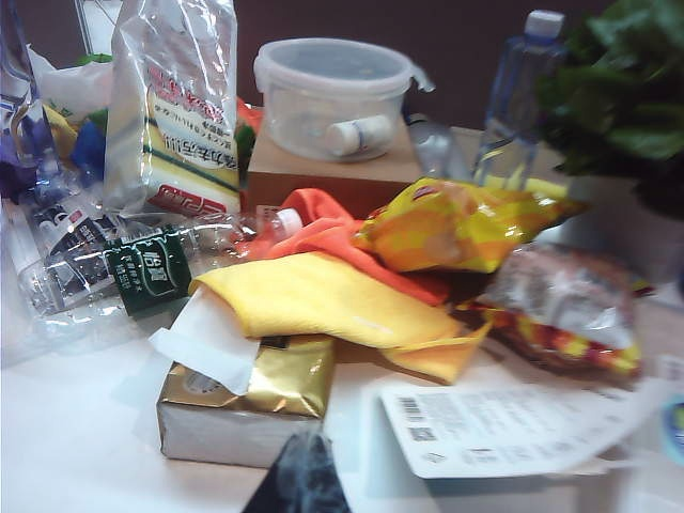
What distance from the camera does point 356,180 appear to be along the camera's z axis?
1.515 feet

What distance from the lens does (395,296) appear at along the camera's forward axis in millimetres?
412

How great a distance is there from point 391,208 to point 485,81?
0.36 meters

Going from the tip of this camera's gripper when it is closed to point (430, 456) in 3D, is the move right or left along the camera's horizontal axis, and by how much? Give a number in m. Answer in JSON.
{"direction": "right", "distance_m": 0.057}

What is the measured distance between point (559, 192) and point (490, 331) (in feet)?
0.53

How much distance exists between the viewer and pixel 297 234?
17.04 inches

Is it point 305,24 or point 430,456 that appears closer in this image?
point 430,456

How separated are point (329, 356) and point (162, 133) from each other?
25.4cm

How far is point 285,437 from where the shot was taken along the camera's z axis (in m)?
0.30

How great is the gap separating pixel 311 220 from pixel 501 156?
0.23 meters

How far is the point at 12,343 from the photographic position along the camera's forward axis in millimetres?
384

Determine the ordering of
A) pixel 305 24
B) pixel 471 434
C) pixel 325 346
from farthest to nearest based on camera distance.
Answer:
pixel 305 24, pixel 325 346, pixel 471 434

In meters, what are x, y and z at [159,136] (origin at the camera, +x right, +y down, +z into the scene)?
(-0.166, -0.105, 0.430)

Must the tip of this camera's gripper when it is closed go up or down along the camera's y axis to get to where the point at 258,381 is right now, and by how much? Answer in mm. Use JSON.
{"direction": "down", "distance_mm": 41}

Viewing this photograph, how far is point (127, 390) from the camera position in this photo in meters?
0.36

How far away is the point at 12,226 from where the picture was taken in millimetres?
491

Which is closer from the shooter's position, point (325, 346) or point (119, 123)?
point (325, 346)

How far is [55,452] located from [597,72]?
18.13 inches

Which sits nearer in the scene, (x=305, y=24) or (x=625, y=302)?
(x=625, y=302)

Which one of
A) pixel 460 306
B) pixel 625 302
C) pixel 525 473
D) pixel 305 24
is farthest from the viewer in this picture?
pixel 305 24

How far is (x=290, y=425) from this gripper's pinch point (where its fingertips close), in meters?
0.21

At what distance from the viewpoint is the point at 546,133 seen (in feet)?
1.36

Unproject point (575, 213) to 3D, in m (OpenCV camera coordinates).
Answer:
(0.206, -0.038, 0.442)

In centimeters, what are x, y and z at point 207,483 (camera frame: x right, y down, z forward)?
(-8.8, 14.3, 30.5)

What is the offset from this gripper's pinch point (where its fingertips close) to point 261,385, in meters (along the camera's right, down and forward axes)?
(-0.044, 0.043, 0.202)

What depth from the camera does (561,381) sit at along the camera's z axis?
378mm

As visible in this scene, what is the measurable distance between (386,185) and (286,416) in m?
0.25
